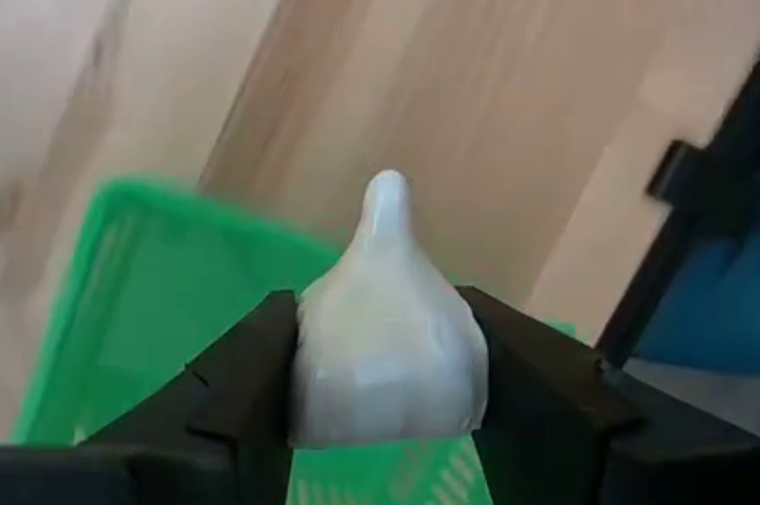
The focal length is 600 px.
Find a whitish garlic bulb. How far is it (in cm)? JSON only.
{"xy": [390, 360], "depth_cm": 8.2}
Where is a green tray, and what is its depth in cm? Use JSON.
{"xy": [181, 258], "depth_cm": 20.5}
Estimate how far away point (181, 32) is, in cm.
18.8
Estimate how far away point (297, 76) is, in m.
0.200
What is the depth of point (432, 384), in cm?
8.2
